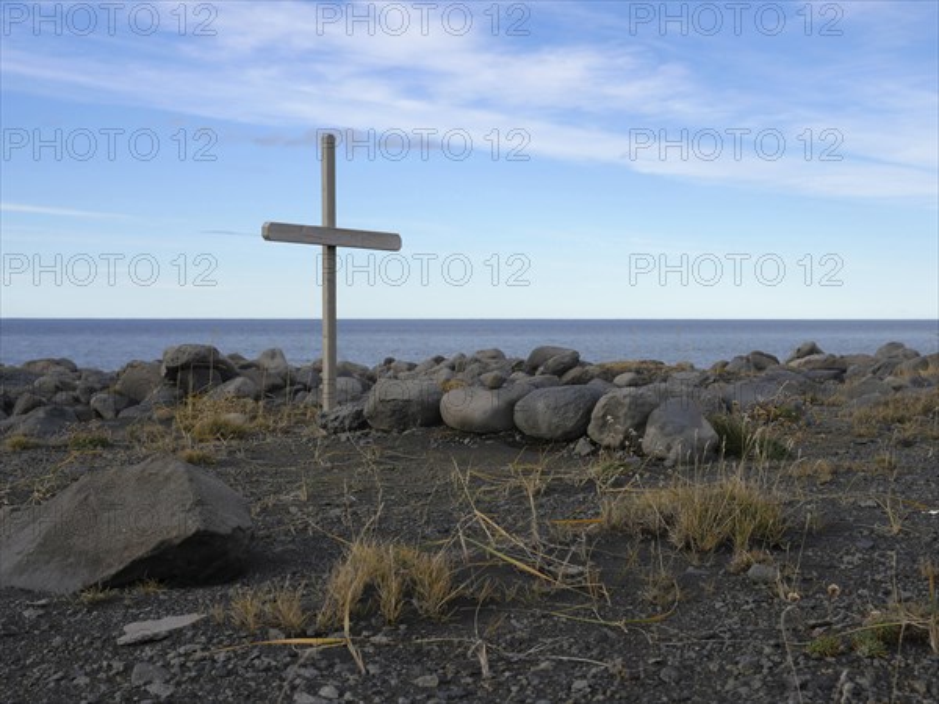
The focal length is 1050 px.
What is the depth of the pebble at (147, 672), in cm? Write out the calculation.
Endpoints: (130, 679), (167, 671)
True span: about 14.2 cm
Span in pixels = sqrt((167 - 130)^2 + (679 - 671)^2) = 38 px
Distance = focal length * true span / span in pixels = 1050 * 14.2 / 38 = 392.4 cm
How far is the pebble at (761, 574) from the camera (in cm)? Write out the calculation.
Endpoints: (746, 572), (779, 574)
True span: about 15.1 cm
Span in pixels = sqrt((779 - 746)^2 + (574 - 572)^2) = 33 px
Distance = focal length * true span / span in pixels = 1050 * 15.1 / 33 = 480.5 cm
